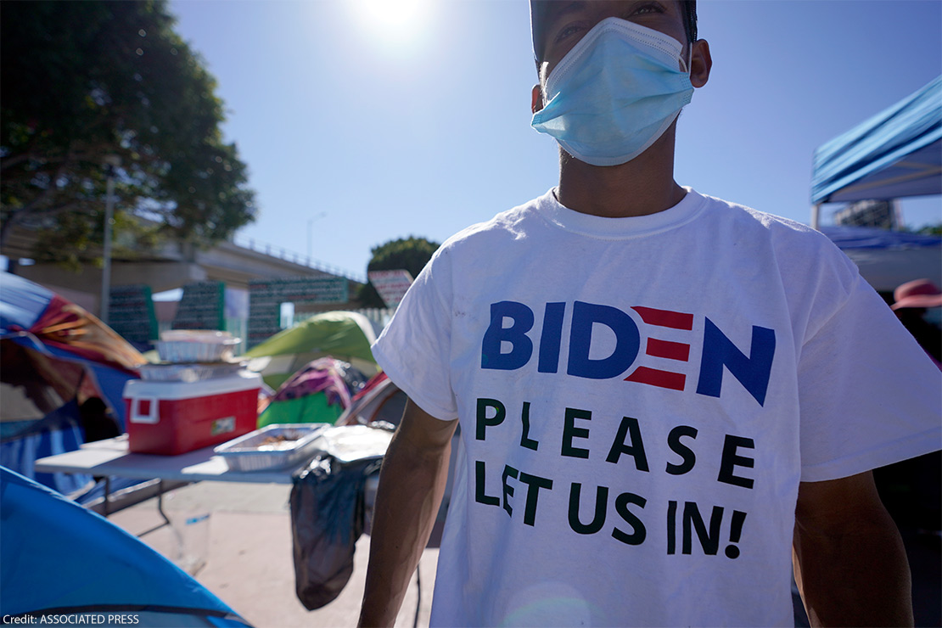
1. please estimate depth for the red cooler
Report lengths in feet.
6.5
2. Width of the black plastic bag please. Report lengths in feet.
0.8
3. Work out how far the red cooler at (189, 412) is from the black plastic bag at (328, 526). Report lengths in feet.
2.2
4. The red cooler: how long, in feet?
1.6
